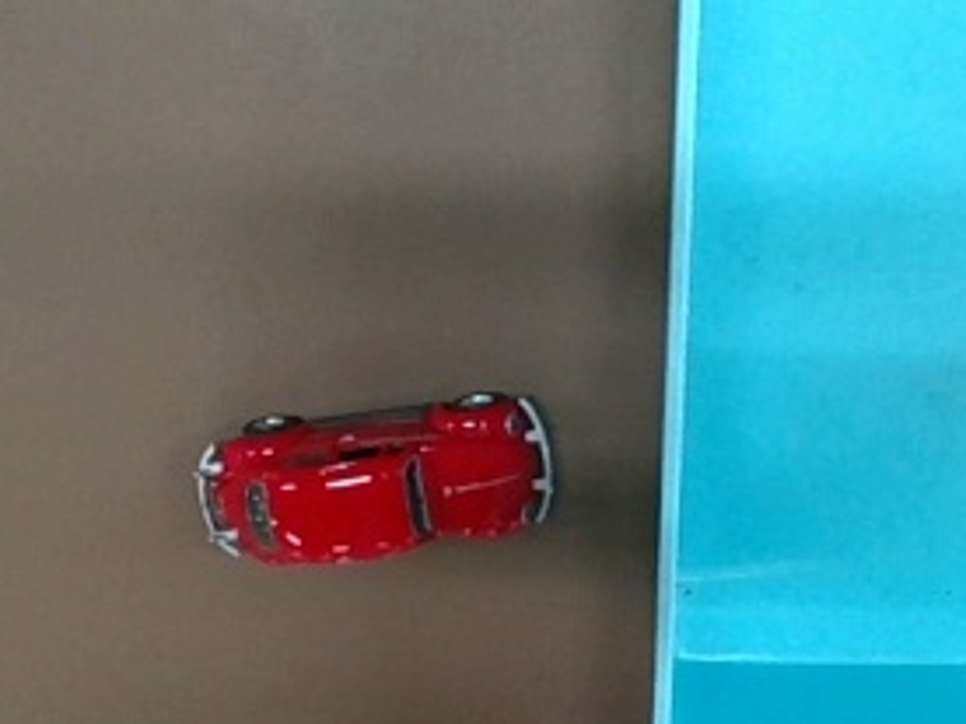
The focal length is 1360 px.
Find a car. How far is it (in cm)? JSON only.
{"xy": [376, 484], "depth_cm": 42.6}
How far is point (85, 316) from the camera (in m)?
0.443
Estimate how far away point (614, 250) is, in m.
0.437
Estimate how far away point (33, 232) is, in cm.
43.4
